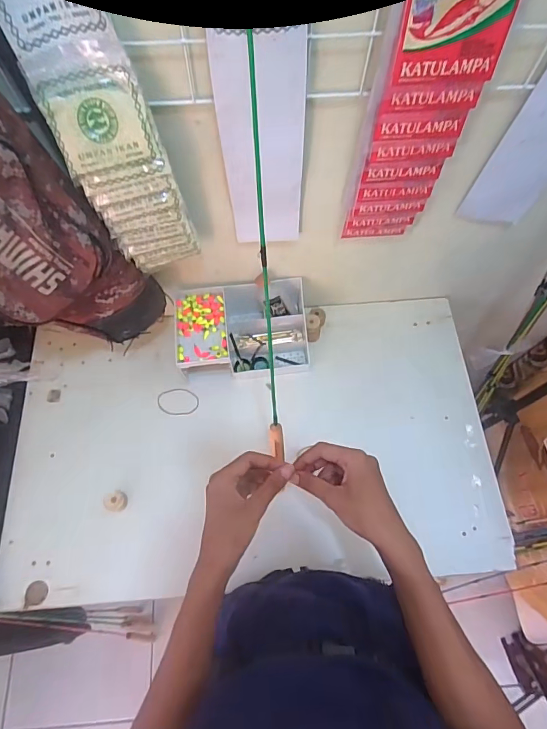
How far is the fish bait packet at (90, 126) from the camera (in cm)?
41.9
